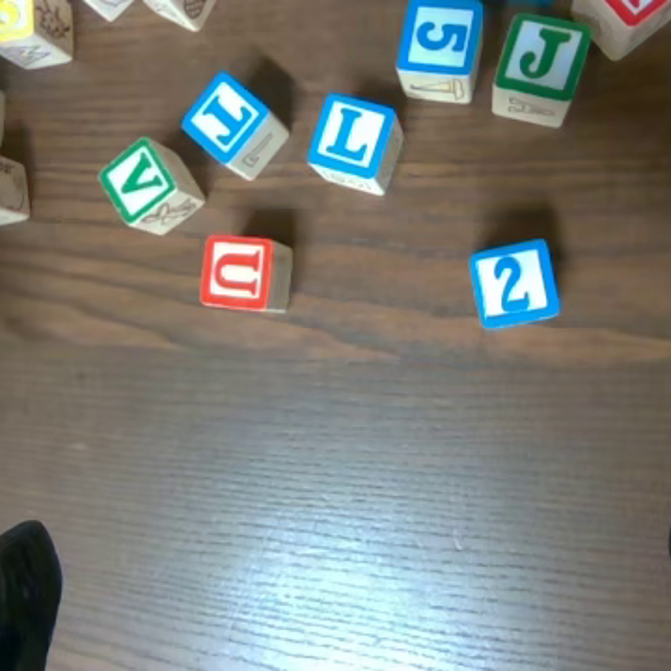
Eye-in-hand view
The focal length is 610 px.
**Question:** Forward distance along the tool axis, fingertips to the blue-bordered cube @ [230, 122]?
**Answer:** 197 millimeters.

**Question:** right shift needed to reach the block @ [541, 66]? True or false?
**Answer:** True.

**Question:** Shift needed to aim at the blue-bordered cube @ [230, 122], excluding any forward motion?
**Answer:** Left 49 millimeters; up 46 millimeters.

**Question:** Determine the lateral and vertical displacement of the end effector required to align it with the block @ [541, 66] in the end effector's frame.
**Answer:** Right 74 millimeters; up 68 millimeters.

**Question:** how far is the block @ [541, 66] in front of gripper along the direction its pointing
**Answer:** 178 millimeters.

